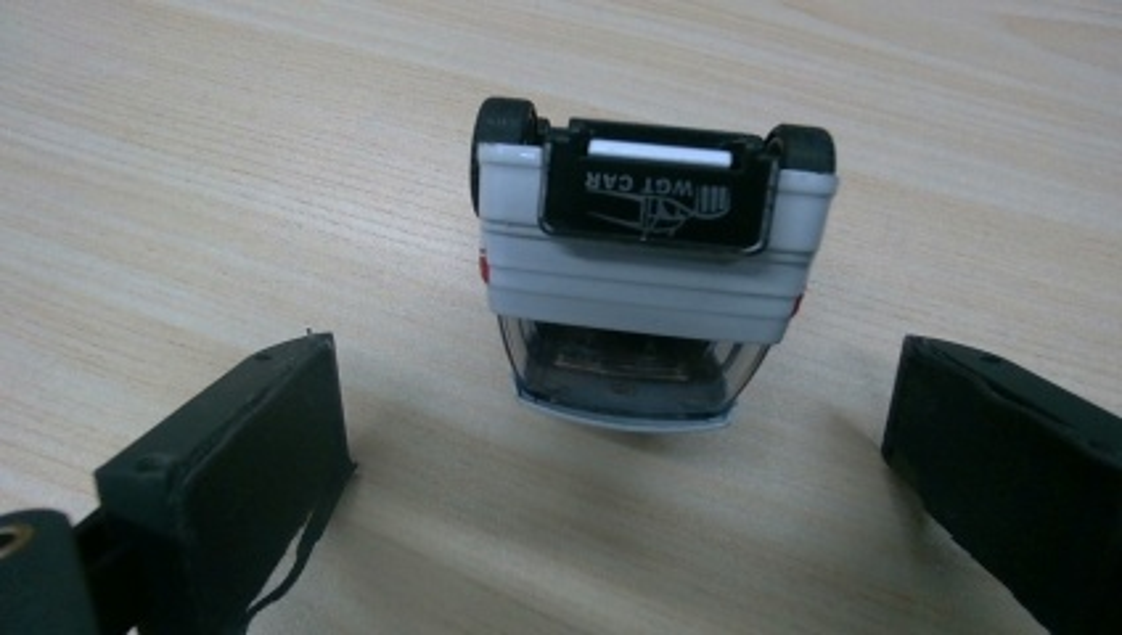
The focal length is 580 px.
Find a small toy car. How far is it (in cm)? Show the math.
Position in the image: (649, 265)
Opposite edges: (481, 255), (805, 286)
Size in pixels = sqrt((805 - 481)^2 + (286 - 255)^2) = 325 px
Actual size: about 3.2 cm
Depth = focal length * actual size / size in pixels = 580 * 3.2 / 325 = 5.7 cm
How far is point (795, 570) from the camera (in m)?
0.091
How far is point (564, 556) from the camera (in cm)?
9.2
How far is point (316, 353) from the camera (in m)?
0.075
